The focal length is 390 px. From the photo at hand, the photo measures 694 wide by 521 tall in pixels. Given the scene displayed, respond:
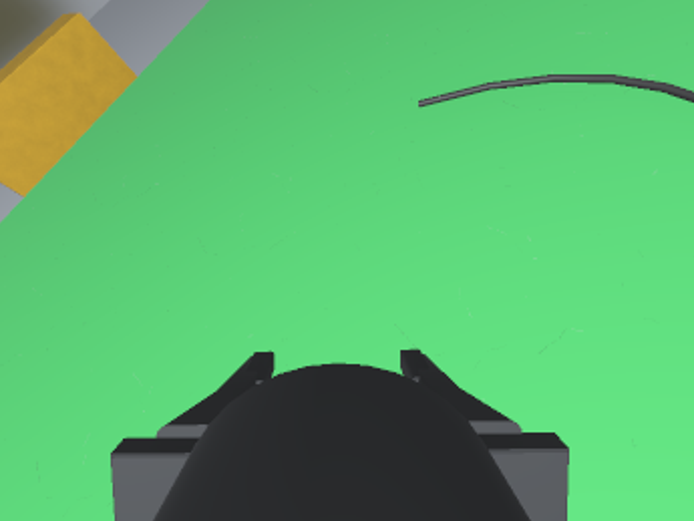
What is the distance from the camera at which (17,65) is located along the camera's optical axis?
131.8 cm

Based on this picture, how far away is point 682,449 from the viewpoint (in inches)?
7.51

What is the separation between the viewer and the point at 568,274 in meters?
0.240

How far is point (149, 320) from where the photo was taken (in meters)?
0.332

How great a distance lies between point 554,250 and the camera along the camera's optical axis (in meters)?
0.249

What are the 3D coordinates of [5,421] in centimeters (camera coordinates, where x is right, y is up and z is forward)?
(-29.0, -13.5, 33.3)

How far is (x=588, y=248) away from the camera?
0.243m

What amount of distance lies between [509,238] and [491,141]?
8.7 centimetres

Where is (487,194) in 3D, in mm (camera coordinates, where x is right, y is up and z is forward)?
(100, 49, 282)

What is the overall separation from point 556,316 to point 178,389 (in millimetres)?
258

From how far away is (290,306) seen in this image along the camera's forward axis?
29.2 cm

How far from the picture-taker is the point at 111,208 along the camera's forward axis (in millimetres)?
431

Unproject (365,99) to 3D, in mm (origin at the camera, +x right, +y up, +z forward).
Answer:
(17, 160, 374)

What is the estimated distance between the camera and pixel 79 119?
4.971 feet
